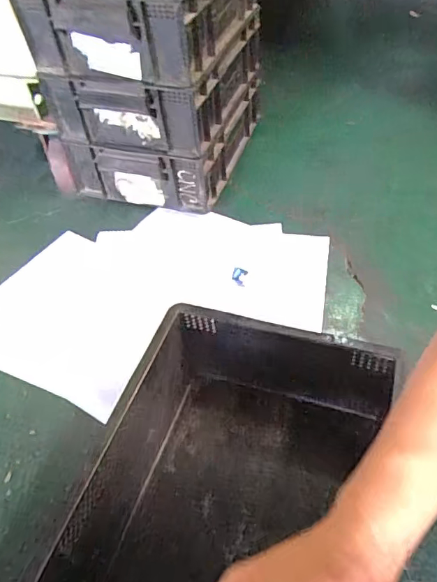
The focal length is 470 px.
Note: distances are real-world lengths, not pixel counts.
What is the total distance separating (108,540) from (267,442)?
17.8 centimetres

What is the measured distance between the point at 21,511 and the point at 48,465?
0.047m

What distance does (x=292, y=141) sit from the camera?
3.099 feet

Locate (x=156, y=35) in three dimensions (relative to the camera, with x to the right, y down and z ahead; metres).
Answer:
(-0.076, -0.315, 0.554)

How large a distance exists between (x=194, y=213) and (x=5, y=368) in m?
0.353

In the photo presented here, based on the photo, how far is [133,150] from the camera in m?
0.707

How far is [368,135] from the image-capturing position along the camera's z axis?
0.939 metres

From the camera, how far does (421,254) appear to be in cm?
69.5

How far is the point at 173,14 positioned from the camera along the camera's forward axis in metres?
0.530

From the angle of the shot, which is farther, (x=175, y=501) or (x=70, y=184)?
(x=70, y=184)

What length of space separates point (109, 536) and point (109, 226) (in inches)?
18.50

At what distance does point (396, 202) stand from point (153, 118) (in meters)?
0.434

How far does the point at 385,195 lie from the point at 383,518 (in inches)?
26.25

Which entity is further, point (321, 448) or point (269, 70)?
point (269, 70)

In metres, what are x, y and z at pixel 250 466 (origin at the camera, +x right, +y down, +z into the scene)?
(0.036, 0.184, 0.515)

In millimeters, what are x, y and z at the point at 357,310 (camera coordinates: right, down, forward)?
(188, 25, 626)

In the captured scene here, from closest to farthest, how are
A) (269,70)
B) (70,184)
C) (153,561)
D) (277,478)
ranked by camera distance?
(153,561) → (277,478) → (70,184) → (269,70)

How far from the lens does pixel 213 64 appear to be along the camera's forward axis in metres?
0.642

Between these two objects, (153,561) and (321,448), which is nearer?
(153,561)

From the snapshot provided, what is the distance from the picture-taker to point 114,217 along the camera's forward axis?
2.619 feet

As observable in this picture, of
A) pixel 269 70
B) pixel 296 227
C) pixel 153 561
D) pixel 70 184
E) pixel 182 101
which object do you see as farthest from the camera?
pixel 269 70

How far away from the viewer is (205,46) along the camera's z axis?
614 millimetres

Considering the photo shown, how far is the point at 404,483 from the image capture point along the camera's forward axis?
0.808 ft
